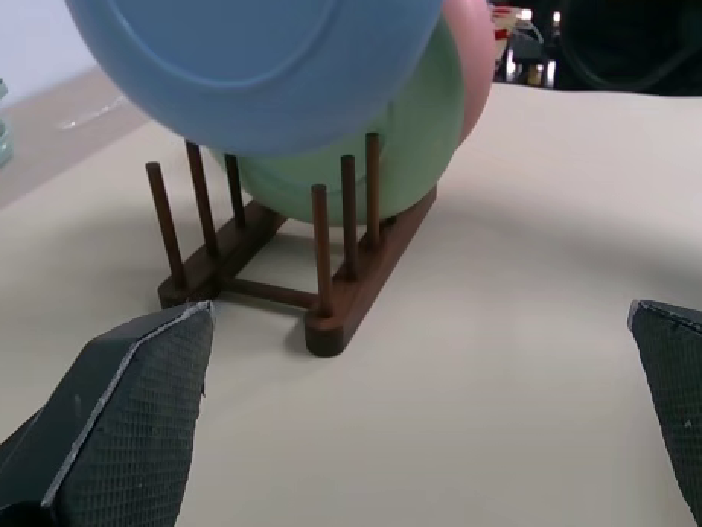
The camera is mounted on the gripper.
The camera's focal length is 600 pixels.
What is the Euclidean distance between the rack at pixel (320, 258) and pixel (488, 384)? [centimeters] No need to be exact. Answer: 10 centimeters or so.
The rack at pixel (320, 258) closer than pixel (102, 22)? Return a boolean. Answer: false
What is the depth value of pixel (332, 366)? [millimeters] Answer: That's 314 millimeters.
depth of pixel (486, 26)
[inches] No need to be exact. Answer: Close to 14 inches.
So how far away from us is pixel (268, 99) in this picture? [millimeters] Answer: Somewhere near 247 millimeters.
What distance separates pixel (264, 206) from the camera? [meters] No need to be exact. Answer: Close to 0.42 meters.
